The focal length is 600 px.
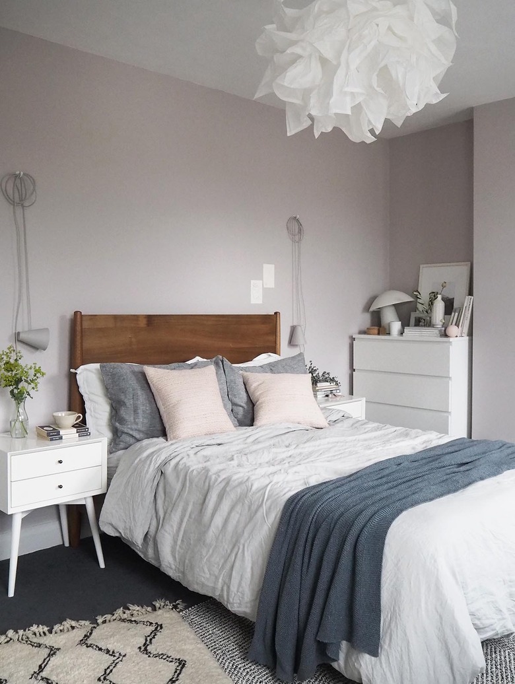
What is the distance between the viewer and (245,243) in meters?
4.23

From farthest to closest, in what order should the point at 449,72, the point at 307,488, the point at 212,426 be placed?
the point at 449,72 > the point at 212,426 > the point at 307,488

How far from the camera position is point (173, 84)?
381 cm

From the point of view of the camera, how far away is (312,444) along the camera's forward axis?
119 inches

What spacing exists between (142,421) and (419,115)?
3.17 meters

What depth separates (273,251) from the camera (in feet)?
14.5

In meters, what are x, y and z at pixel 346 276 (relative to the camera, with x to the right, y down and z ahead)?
(0.74, -0.54, 4.95)

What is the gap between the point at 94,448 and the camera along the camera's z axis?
2994 mm

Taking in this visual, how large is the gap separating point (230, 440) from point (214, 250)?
150 cm

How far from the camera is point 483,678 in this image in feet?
6.82

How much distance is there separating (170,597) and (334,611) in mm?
1088

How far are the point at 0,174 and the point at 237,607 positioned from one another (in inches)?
96.0

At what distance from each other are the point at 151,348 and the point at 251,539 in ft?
5.47

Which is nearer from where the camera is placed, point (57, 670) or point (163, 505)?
point (57, 670)

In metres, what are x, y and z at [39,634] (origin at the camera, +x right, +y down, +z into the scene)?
(-0.88, 1.18, 2.40)

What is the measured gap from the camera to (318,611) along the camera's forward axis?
6.36 ft

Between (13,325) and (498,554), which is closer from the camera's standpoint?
(498,554)

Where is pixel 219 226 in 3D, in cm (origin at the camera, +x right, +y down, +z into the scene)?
(-26, -79, 408)

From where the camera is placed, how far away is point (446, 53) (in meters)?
2.00

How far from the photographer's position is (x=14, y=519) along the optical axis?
2764 mm

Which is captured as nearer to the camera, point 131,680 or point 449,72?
point 131,680

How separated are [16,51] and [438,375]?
343 cm

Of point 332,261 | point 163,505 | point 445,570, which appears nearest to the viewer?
point 445,570
